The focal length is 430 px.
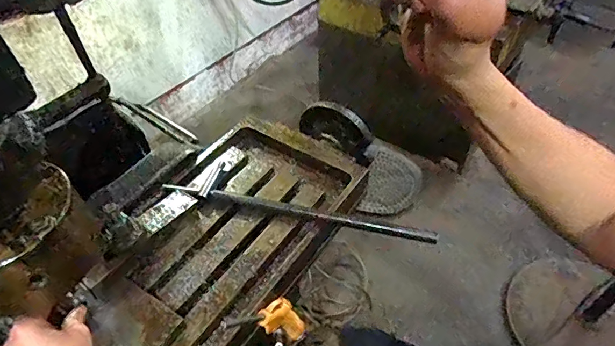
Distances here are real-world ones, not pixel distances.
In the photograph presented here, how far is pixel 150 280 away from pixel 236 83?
6.180 ft

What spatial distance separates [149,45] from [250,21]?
81.3 cm

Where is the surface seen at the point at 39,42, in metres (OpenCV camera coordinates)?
(-0.894, -0.435, 1.433)

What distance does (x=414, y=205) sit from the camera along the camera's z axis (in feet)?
5.899

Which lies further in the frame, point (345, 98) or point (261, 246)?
point (345, 98)

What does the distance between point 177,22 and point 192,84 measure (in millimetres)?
319

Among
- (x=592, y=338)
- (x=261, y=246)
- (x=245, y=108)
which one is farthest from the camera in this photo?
(x=245, y=108)

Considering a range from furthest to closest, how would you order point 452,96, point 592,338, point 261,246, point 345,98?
point 345,98
point 592,338
point 261,246
point 452,96

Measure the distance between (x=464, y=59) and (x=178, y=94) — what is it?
1907mm

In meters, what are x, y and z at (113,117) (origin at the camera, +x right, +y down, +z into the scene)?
(-0.341, -0.097, 0.754)

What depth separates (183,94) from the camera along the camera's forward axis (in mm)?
2051

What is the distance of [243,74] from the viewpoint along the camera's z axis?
2.319 metres

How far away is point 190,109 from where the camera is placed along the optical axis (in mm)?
2117

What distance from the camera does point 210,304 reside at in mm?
508

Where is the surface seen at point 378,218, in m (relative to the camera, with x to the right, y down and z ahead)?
(0.280, 0.180, 1.704)

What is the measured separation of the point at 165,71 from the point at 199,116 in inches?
12.91

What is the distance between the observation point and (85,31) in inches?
60.33

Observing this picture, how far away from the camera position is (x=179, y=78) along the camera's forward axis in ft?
6.468

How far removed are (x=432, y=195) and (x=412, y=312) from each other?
557 millimetres

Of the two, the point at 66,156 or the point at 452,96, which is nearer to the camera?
the point at 452,96

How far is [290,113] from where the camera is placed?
90.87 inches

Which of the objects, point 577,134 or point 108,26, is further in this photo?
point 108,26

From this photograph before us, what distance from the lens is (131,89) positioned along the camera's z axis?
1.786 metres
